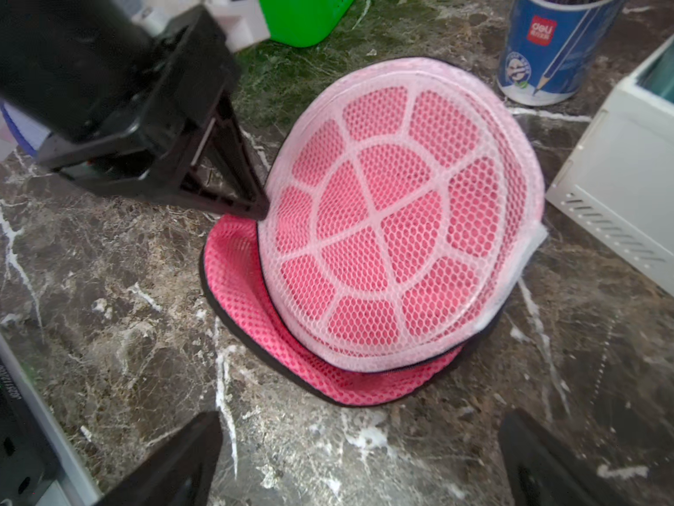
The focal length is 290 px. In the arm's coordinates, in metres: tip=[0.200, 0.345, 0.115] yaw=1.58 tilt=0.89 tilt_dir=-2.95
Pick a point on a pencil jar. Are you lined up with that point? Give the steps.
Pencil jar: pixel (558, 31)
Spot straight below the gripper: (393, 413)
Offset right in the picture ≈ 0.121 m
Offset up in the picture ≈ 0.208 m
Picture right, in the arm's axes = (cos(yaw), sin(yaw)) = (cos(1.58), sin(1.58)) = (-0.009, 1.000)
Picture up, in the arm's axes = (-sin(yaw), cos(yaw)) = (-1.000, -0.009)
Move = offset right * picture right + offset up * picture up = 0.121 * (-0.009, 1.000) + 0.208 * (-1.000, -0.009) = (-0.209, 0.119) m
New position = tip + move = (0.200, 0.345) + (-0.209, 0.119) = (-0.009, 0.464) m
Length of the move = sqrt((-0.209)^2 + 0.119^2) = 0.241 m
Lined up (within 0.02 m)? 0.241 >= 0.02, so no
